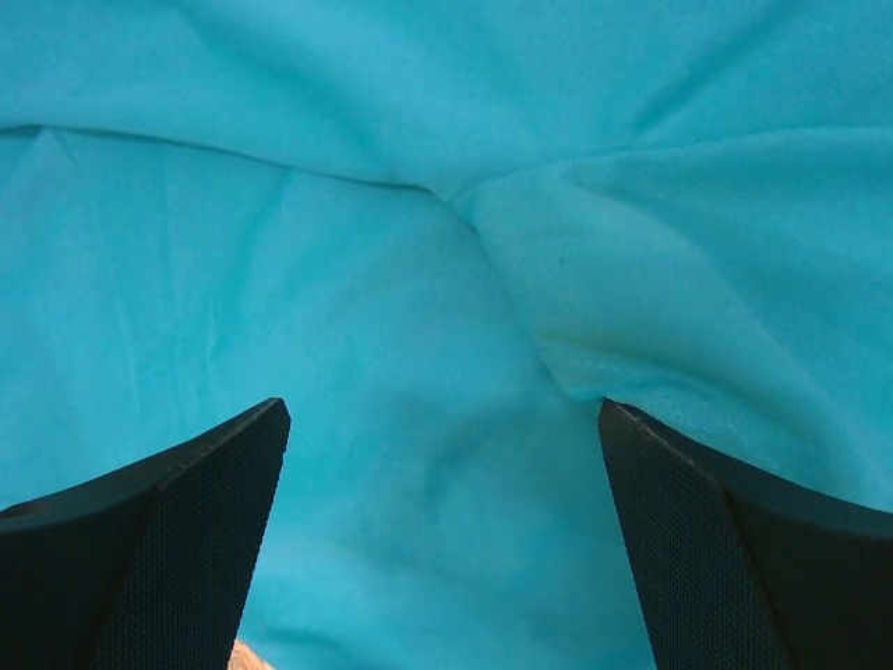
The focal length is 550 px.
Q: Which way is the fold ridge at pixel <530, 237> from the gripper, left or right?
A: Right.
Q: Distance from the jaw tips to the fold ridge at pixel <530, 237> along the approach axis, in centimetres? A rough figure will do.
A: 4 cm.
